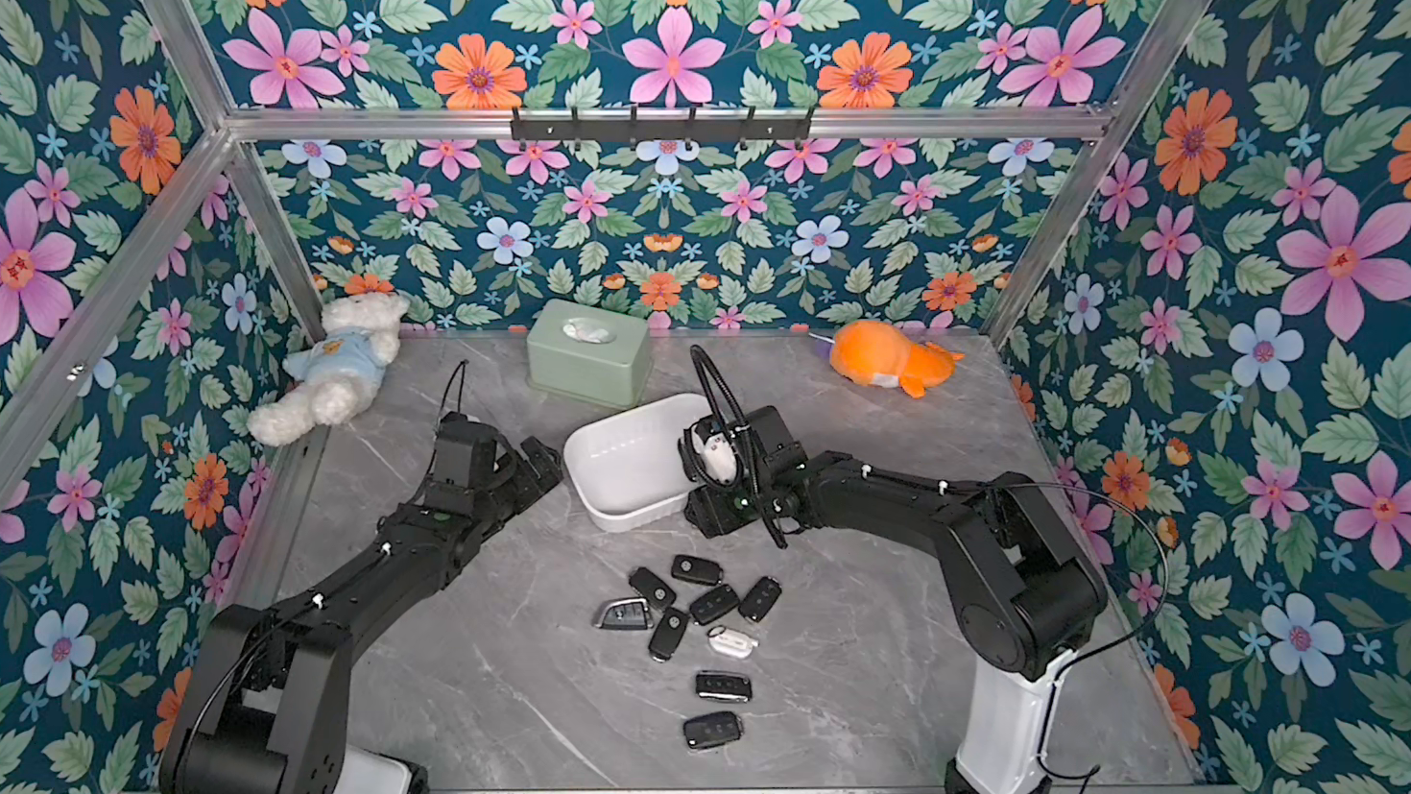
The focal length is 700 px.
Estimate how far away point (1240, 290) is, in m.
0.781
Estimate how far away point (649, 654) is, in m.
0.876
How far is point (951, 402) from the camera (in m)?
1.137
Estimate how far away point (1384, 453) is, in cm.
63.6
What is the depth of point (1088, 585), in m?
0.530
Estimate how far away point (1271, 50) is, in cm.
74.0
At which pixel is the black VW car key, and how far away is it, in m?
(667, 635), 0.890 m
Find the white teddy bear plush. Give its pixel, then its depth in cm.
(338, 381), 97.6 cm
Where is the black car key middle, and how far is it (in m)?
(704, 570), 0.942 m
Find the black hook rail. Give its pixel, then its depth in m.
(528, 124), 0.938 m
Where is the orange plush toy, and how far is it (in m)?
(869, 350), 1.101 m
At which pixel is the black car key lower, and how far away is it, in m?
(727, 686), 0.836 m
